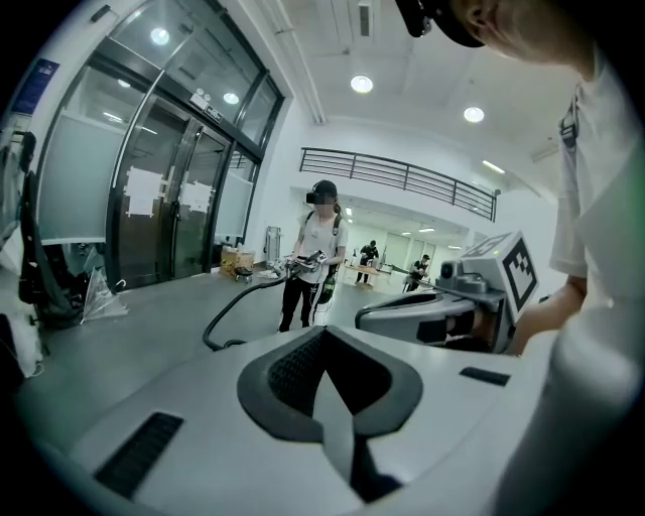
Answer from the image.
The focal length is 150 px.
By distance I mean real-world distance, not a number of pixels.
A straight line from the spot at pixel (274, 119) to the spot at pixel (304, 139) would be 1.4 m long.
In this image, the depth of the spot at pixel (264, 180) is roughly 3.1 m.
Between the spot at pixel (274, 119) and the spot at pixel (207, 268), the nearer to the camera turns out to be the spot at pixel (207, 268).
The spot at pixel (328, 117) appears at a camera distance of 3.8 m.
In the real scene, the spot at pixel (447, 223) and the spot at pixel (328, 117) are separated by 4.9 m, point to point.
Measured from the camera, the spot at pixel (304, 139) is 4.1 m away.
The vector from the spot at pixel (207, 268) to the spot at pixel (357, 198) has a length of 3.9 m.
